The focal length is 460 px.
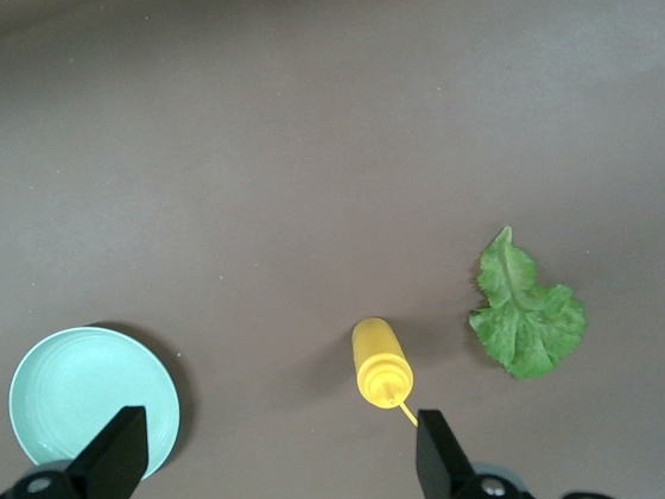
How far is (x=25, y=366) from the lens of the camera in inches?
19.99

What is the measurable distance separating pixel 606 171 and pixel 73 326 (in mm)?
630

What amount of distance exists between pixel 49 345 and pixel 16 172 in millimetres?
200

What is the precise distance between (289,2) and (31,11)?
28.4 centimetres

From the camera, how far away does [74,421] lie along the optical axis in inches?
20.94

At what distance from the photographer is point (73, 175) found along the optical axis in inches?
20.01

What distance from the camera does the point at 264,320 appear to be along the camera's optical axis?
0.526 meters

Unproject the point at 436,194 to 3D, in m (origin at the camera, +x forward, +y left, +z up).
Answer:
(0.511, -0.114, 0.061)

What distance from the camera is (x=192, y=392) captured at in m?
0.536

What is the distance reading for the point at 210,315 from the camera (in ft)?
1.725

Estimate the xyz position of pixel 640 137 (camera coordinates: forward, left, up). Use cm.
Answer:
(50.5, -33.3, 12.1)

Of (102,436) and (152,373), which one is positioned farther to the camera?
(152,373)

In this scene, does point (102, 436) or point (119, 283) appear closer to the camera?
point (102, 436)

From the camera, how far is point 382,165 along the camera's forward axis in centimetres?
50.8

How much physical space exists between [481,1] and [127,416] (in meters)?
0.520

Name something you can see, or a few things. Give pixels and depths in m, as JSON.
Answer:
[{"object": "mint-green plate", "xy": [95, 398], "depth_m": 0.529}, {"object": "green lettuce leaf", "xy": [524, 314], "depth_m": 0.516}, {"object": "yellow squeeze bottle", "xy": [382, 362], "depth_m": 0.389}]

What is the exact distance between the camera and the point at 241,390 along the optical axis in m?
0.535

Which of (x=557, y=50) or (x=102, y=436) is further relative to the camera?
(x=557, y=50)
